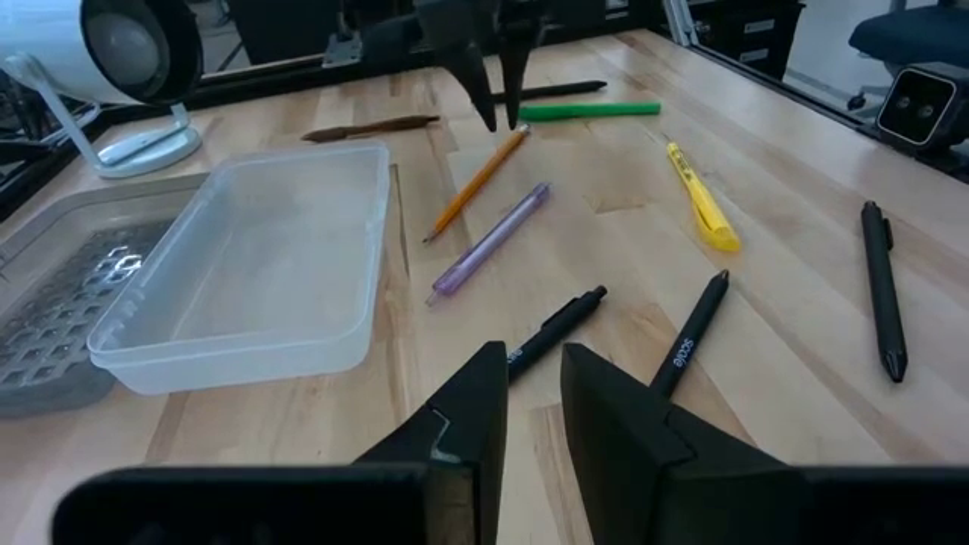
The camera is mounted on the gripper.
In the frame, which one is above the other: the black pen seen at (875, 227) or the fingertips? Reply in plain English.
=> The black pen seen at (875, 227) appears above the fingertips in the frame.
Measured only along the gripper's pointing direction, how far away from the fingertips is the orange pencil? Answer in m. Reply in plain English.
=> Depth-wise, along the approach, the orange pencil lies in front of the fingers by 0.292 metres.
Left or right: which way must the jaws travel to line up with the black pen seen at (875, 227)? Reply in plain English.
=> In the photo, the black pen seen at (875, 227) is found to the right of the gripper.
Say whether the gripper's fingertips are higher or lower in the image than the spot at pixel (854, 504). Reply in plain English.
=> The gripper's fingertips are higher in the image.
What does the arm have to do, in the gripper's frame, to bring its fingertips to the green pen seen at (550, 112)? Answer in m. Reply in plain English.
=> To touch the green pen seen at (550, 112), the robot must shift its gripper 0.050 metres right, 0.043 metres up and 0.421 metres forward.
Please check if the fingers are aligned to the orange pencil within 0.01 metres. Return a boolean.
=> False
